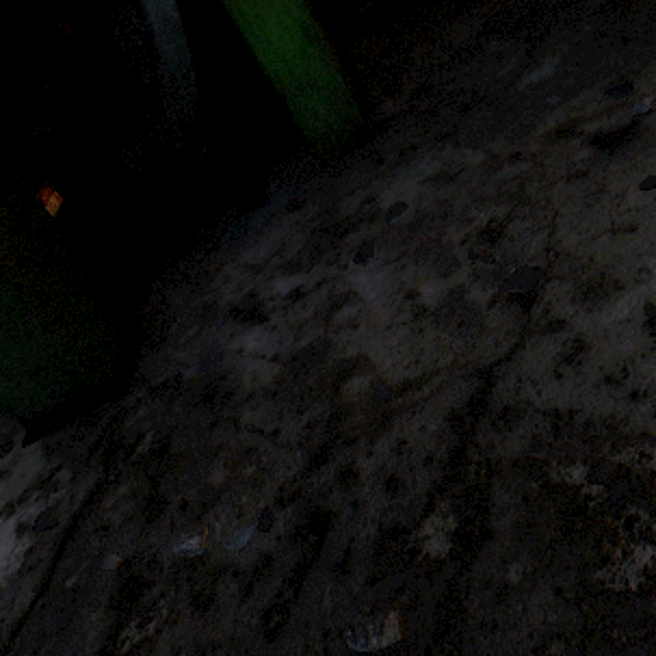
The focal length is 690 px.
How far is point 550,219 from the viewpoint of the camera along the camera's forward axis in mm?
3350

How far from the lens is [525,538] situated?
226 centimetres

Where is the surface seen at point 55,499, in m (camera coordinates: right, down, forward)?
(-1.51, 0.94, 3.84)

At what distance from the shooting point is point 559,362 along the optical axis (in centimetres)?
269

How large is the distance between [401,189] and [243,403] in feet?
5.70

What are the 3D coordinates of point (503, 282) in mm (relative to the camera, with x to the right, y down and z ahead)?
(788, -212, 3162)

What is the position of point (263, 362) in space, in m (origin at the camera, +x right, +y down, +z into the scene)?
(-0.36, 0.18, 3.75)

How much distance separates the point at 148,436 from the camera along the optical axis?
150 inches

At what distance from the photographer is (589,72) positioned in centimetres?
419

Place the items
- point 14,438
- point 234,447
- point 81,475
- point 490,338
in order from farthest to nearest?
1. point 14,438
2. point 81,475
3. point 234,447
4. point 490,338

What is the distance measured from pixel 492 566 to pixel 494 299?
50.1 inches

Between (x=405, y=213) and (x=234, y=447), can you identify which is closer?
(x=234, y=447)

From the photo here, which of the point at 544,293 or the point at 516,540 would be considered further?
the point at 544,293

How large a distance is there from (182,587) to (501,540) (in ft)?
4.37

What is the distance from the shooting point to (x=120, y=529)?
335 centimetres

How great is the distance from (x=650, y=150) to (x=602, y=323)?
115cm

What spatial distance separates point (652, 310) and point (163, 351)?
2904 millimetres

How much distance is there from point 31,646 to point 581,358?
8.61 feet

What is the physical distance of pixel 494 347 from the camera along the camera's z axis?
293cm

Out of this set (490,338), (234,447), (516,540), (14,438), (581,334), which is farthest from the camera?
(14,438)

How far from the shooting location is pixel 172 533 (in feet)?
10.3

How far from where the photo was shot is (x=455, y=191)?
3.99 metres

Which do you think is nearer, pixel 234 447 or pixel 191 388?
pixel 234 447
